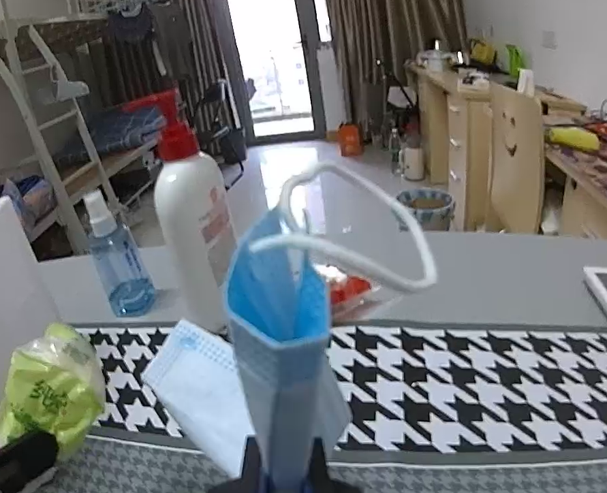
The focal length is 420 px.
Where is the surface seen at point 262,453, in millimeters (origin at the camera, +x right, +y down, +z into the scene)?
(-9, 46, 85)

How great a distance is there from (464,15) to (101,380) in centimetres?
382.4

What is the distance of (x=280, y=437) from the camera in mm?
79

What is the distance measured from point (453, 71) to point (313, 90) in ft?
5.08

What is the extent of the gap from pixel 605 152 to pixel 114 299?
101.6cm

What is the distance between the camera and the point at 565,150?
2.534ft

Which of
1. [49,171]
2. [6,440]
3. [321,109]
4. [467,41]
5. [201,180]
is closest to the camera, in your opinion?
[6,440]

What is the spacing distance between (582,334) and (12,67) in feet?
7.23

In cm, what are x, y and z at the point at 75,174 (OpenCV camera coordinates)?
(-109.7, -40.7, 182.4)

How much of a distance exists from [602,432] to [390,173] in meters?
2.74

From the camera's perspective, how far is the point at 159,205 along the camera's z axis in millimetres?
299

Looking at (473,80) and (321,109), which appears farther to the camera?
(321,109)

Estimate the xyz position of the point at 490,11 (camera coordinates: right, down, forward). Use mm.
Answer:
(1289, -1740, 2403)

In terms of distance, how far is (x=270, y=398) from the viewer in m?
0.07

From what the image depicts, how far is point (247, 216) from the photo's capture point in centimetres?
248.1

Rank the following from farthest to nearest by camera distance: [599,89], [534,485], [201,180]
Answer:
[599,89] > [201,180] > [534,485]

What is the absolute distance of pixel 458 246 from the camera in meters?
0.43

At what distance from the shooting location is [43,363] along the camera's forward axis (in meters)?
0.14

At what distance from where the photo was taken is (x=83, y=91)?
176.2cm

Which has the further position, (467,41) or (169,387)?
(467,41)

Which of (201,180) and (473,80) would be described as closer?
(201,180)

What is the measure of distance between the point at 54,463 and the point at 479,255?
16.14 inches

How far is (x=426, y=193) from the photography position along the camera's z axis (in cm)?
180.3
